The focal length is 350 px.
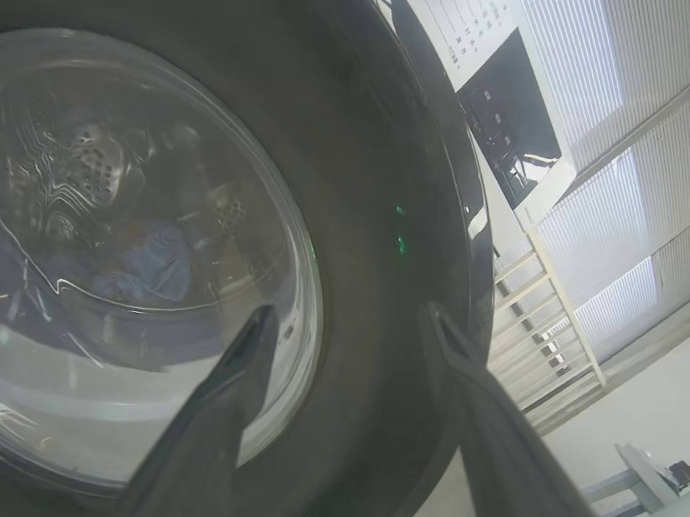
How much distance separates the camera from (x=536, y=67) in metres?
0.28

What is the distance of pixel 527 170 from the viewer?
338 mm

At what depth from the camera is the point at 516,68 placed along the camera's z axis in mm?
279

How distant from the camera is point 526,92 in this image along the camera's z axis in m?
0.29

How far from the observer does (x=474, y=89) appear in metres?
0.28

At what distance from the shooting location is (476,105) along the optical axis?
0.28 m

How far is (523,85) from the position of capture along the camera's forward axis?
289 mm

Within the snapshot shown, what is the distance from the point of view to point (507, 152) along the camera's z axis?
0.32m
